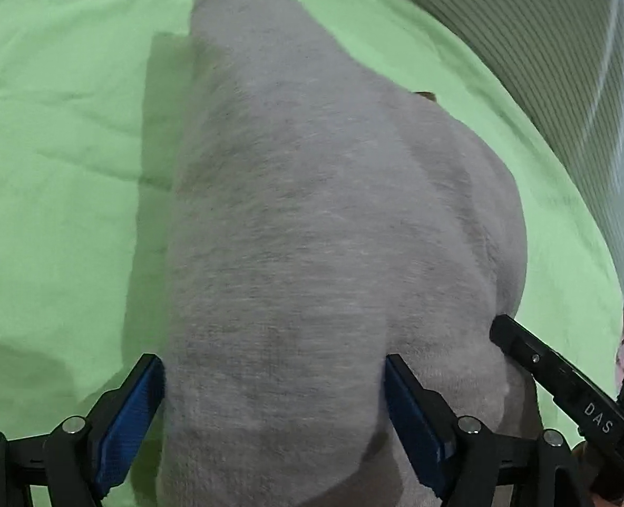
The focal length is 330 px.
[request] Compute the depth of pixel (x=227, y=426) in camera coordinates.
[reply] ~7.6 cm
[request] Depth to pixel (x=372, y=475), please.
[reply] ~8.8 cm
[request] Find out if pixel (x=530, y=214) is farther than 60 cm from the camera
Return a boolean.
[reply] false
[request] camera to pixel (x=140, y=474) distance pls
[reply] ~9.0 cm
